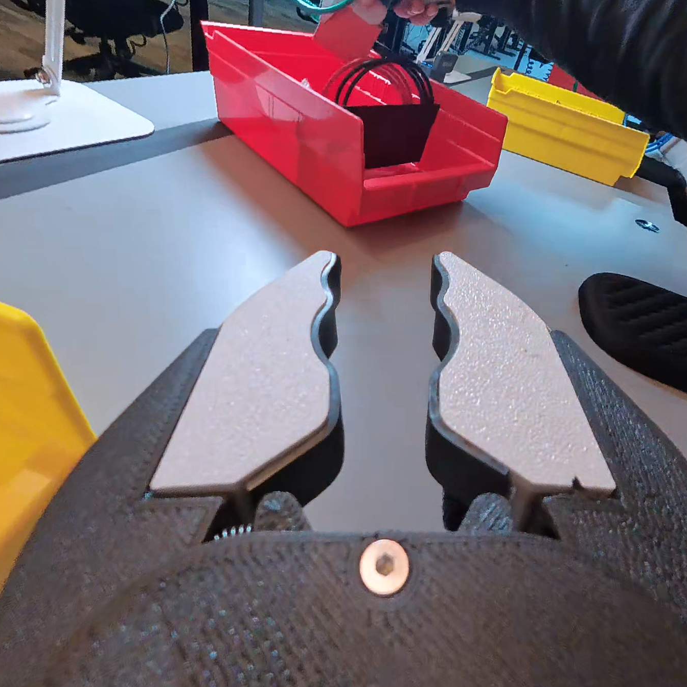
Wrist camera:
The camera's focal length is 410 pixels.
distance camera to the grey table at pixel (162, 246): 12.5 inches.
camera distance difference pixel (654, 184) vs the white document stand at pixel (3, 113): 13.1 inches.
depth at pixel (570, 420): 2.8 inches.
camera range gap the red bin at pixel (290, 124) over pixel (567, 415): 11.6 inches.
pixel (603, 188) distance from lens: 23.3 inches.
the black chair armrest at pixel (683, 342) compared to pixel (203, 501), nearer: Pixel (203, 501).
front-most of pixel (647, 448), pixel (463, 272): Pixel (647, 448).
the white document stand at pixel (3, 113) → pixel (603, 188) length: 30.0 inches.
